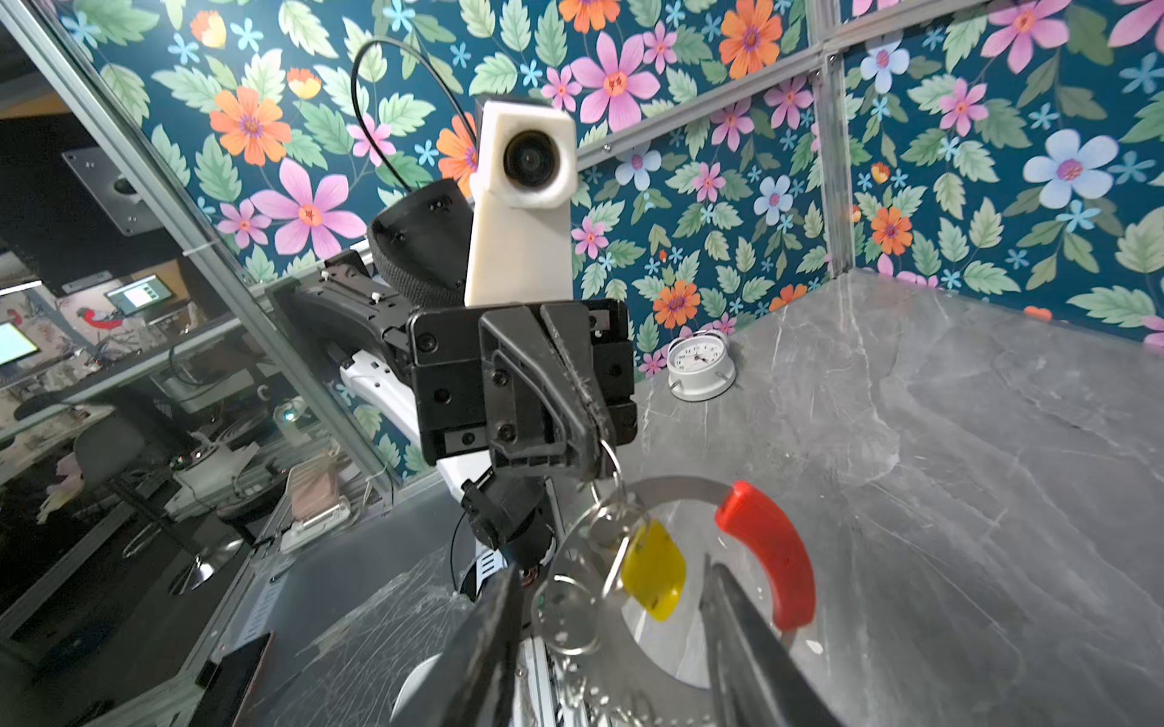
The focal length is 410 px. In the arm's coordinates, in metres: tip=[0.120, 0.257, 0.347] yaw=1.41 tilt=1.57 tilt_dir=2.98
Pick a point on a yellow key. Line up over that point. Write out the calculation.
Yellow key: at (652, 564)
Spot straight below the gripper: below the image
Error right in the image ≈ 0.008 m
Error up in the image ≈ 0.015 m
Image right, in the arm's axes = (cos(yaw), sin(yaw)) = (cos(1.41), sin(1.41)) = (0.160, 0.987)
Image up, in the arm's axes = (-sin(yaw), cos(yaw)) = (-0.987, 0.160)
Move = error right · image right + error up · image up = 0.008 · (0.160, 0.987) + 0.015 · (-0.987, 0.160) = (-0.014, 0.010) m
New position = tip + move = (0.120, 0.257) + (-0.014, 0.010) = (0.106, 0.267) m
Length of the move = √((-0.014)² + 0.010²) = 0.017 m
Lined up already (within 0.02 m)? 0.017 < 0.02, so yes
